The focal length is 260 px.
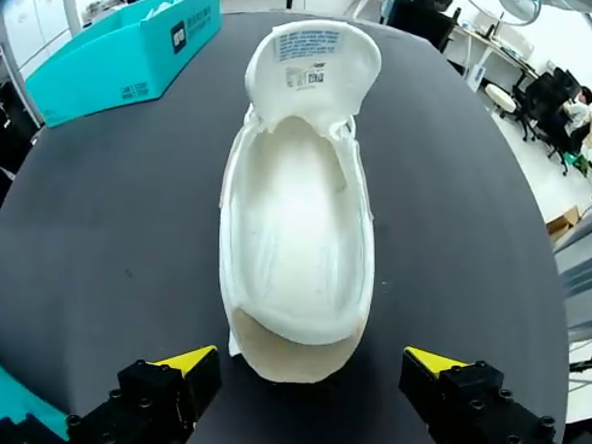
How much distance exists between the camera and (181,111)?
0.31m

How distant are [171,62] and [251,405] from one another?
47.9cm

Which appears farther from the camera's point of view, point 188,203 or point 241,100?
point 241,100

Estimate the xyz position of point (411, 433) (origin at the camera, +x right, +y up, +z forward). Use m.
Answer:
(0.099, -0.180, 0.146)

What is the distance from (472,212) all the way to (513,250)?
8.4cm

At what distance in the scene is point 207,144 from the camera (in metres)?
0.28

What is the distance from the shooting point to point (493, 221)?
0.27 m

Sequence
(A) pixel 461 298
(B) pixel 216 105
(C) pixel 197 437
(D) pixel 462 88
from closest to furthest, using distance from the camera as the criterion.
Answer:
(C) pixel 197 437, (A) pixel 461 298, (B) pixel 216 105, (D) pixel 462 88

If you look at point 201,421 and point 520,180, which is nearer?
point 201,421

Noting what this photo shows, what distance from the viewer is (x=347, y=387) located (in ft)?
0.55

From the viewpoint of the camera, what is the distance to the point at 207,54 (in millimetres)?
410

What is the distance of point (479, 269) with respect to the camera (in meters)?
0.23

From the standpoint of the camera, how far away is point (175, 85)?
1.143 ft

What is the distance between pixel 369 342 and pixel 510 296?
0.659 feet

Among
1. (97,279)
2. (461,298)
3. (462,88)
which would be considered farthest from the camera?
(462,88)

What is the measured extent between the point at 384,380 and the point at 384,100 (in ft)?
1.27

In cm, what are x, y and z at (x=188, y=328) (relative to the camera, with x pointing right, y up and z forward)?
(-8.9, -8.4, 18.2)

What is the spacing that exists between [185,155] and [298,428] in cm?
29.5

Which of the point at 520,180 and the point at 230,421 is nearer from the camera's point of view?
the point at 230,421

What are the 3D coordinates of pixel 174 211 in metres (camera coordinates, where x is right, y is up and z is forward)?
(-0.120, 0.013, 0.232)

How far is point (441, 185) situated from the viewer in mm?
283

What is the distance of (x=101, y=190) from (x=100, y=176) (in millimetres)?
26

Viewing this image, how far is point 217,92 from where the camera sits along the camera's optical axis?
0.34 m
